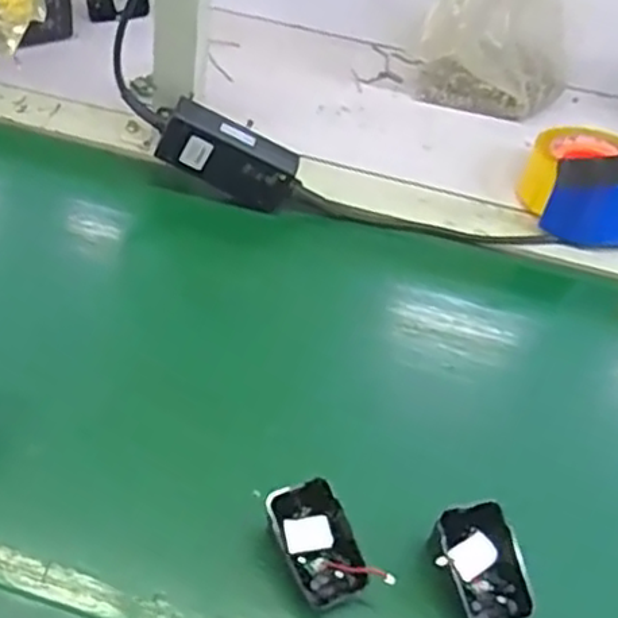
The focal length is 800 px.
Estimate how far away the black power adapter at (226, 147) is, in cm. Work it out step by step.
Endpoints: (166, 125), (292, 191)
Physical size ≈ 12.1 cm
Apparent size = √((292 − 166)² + (191 − 125)²) = 142 px
Distance = focal length × physical size / apparent size = 800 × 12.1 / 142 = 68.2 cm
